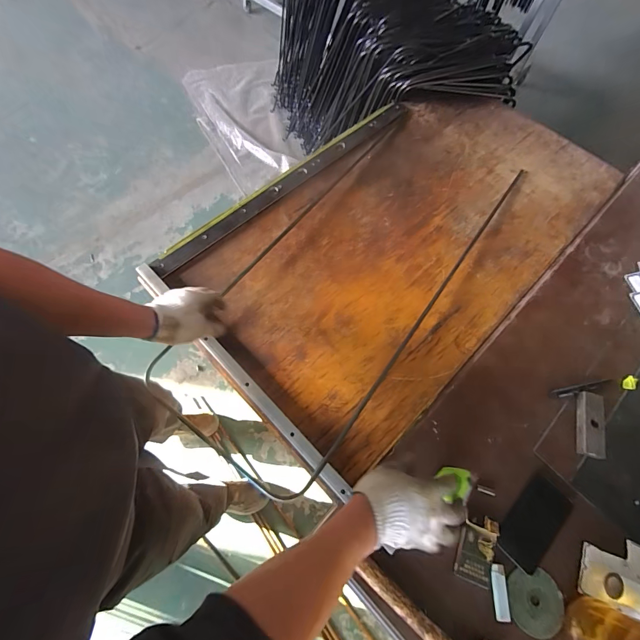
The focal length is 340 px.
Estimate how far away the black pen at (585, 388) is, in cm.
70.9
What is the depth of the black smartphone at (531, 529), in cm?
60.8
